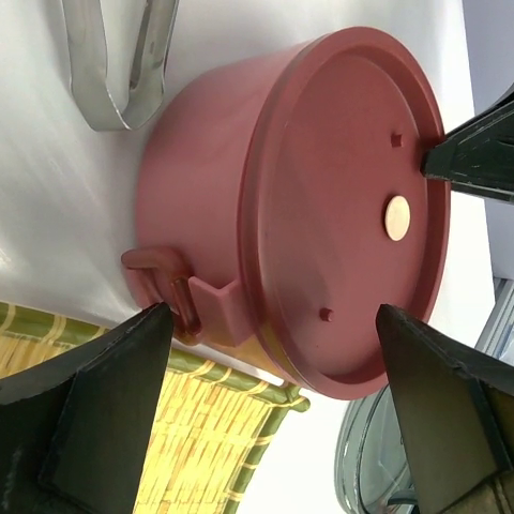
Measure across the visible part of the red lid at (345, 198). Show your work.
True size ≈ 13.4 cm
Opposite edges: (323, 393), (366, 29)
Size in pixels = √((366 - 323)² + (393 - 29)²) = 367 px
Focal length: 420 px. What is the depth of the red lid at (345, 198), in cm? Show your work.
Distance = focal length · true size / size in pixels = 420 · 13.4 / 367 = 15.3 cm
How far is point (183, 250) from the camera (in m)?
0.138
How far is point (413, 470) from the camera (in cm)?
11.4
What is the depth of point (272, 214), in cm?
13.1
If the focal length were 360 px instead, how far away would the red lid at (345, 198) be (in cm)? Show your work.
Distance = focal length · true size / size in pixels = 360 · 13.4 / 367 = 13.1 cm
